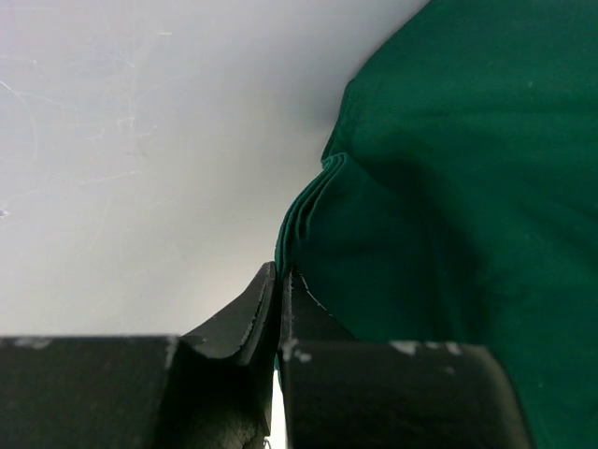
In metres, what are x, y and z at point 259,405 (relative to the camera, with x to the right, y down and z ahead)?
(-0.007, 0.035, 0.072)

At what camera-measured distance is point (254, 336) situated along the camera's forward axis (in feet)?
0.254

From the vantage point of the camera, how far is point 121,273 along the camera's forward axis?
24.6 cm

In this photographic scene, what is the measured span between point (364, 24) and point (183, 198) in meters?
0.148

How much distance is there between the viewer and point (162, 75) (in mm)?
174

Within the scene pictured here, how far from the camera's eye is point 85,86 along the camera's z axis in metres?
0.161

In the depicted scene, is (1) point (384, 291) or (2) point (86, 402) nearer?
(2) point (86, 402)

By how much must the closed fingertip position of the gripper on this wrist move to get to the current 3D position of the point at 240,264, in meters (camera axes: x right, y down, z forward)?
(-0.041, 0.012, 0.152)

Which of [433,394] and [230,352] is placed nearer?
[433,394]

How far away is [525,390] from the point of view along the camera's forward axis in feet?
0.695

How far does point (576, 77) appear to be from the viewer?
7.11 inches

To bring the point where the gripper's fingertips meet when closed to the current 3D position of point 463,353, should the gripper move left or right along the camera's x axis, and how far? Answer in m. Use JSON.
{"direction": "right", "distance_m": 0.020}

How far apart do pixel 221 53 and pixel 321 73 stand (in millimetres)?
62

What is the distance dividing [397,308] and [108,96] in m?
0.196

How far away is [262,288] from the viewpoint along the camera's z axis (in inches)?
4.40

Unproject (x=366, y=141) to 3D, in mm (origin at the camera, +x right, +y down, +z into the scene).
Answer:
(43, -54, 229)

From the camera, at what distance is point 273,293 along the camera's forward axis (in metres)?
0.110

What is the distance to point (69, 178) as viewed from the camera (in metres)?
0.185

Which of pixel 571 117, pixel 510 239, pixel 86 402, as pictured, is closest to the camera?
pixel 86 402

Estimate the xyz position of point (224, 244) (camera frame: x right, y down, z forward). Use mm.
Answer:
(-54, 12, 276)

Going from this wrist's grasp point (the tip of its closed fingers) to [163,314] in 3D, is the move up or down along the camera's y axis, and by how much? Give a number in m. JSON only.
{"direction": "down", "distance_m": 0.053}

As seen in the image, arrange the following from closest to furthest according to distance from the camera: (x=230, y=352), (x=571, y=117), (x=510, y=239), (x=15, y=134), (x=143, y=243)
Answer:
(x=230, y=352)
(x=15, y=134)
(x=571, y=117)
(x=510, y=239)
(x=143, y=243)

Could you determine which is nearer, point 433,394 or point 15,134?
point 433,394

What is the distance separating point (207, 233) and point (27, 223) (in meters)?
0.105

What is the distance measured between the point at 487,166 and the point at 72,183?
0.230 m

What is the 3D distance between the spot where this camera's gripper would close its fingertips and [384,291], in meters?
0.099

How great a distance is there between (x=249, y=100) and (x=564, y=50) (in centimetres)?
16.1
